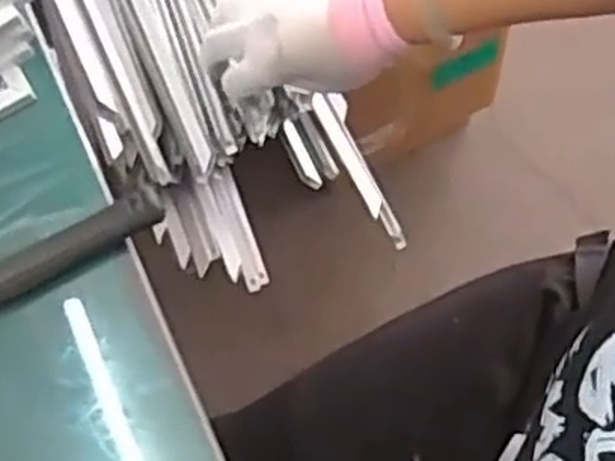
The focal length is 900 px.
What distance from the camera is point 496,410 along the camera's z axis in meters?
0.580

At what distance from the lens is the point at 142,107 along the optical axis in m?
0.675

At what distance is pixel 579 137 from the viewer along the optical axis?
1306mm

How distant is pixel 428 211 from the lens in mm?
1321

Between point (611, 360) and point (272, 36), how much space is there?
37.5 cm

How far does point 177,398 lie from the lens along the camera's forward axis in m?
1.207

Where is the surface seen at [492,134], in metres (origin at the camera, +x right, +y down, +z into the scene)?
(0.265, -0.136, 1.286)

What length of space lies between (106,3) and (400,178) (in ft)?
2.161

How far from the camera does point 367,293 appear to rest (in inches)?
51.43

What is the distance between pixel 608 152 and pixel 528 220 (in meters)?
0.153

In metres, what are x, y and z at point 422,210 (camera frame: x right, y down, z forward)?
(0.170, -0.029, 1.318)

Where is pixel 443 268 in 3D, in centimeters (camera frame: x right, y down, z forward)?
(20.6, 5.8, 134.8)

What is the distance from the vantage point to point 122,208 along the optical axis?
52.0 cm

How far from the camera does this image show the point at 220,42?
631 mm

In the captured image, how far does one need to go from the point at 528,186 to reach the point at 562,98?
0.144m

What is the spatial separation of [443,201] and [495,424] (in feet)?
2.506

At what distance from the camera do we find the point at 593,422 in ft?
0.990
